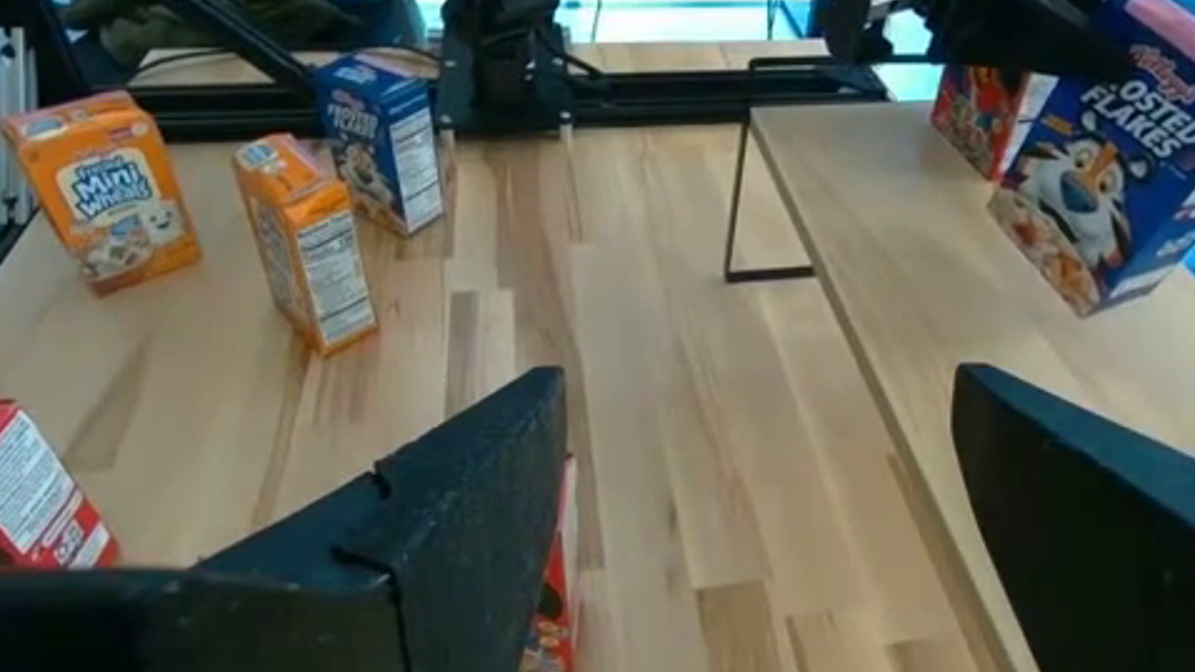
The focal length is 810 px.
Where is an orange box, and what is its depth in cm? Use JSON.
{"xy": [86, 143], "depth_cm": 50.7}
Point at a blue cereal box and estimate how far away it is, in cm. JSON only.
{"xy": [1146, 148], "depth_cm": 30.5}
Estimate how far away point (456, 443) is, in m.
0.081
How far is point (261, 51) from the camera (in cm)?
67.5
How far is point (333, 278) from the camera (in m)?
0.504
